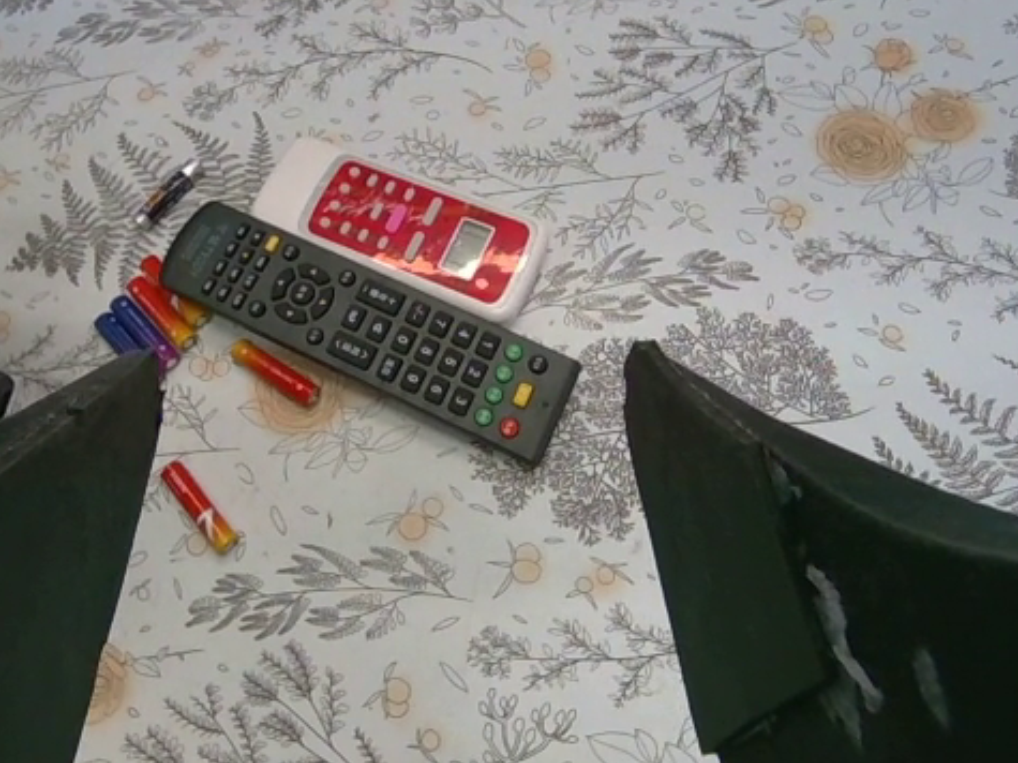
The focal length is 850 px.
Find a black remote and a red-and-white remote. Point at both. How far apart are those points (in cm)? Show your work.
Black remote: pixel (309, 298), depth ~ 36.0 cm
Red-and-white remote: pixel (472, 253), depth ~ 36.8 cm
Offset in the image plane ~ 7.3 cm
Depth offset = 36.8 - 36.0 = 0.8 cm
Straight-line distance = sqrt(offset in the image plane**2 + depth offset**2) = sqrt(7.3**2 + 0.8**2) = 7.3 cm
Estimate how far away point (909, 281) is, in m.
0.356
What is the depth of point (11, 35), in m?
0.478
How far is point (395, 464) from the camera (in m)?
0.350
